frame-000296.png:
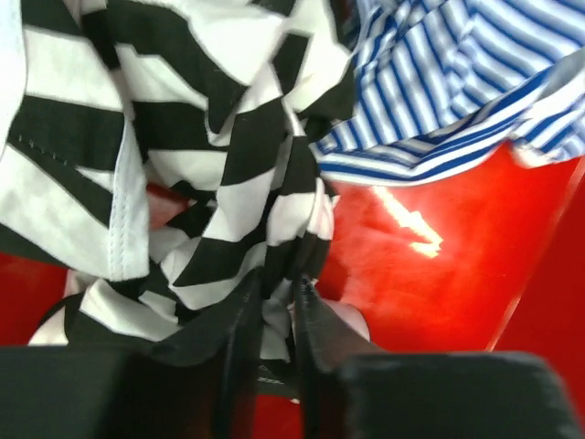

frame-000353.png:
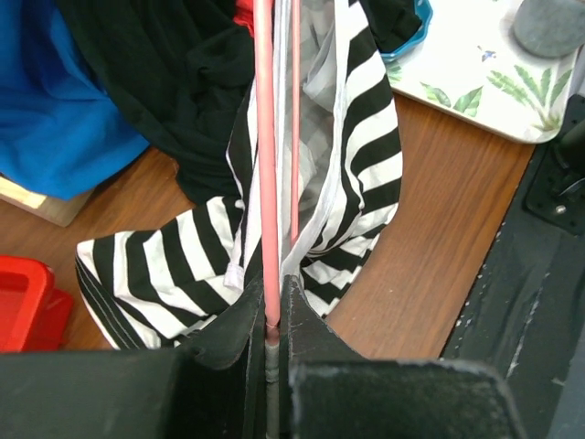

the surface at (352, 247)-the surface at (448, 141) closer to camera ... surface at (352, 247)
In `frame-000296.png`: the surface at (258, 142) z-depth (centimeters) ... 11.0
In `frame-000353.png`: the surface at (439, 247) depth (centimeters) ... 38.8
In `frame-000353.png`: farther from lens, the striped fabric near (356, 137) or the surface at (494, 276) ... surface at (494, 276)
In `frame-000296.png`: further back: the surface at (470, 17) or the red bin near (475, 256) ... red bin near (475, 256)
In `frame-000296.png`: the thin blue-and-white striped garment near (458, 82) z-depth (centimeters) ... 16.4
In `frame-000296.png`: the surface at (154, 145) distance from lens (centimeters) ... 13.7
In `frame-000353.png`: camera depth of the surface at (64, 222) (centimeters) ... 36.5
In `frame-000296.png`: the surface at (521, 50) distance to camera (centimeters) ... 15.5
